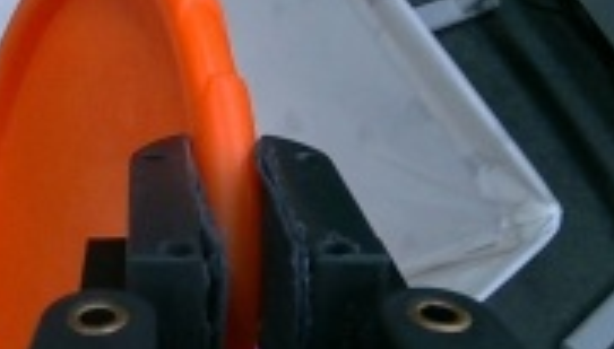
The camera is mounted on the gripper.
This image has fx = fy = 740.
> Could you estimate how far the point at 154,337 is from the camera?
6.8 cm.
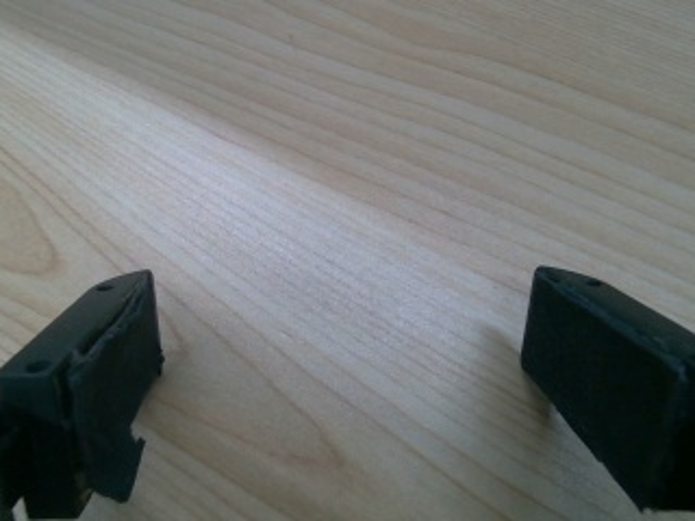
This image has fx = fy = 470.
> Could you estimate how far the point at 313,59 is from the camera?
14.8 cm.
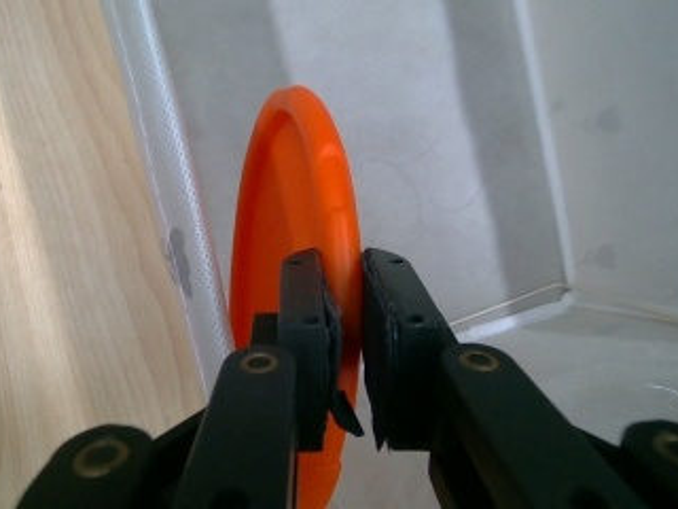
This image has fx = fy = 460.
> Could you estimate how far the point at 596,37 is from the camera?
30.6 cm.
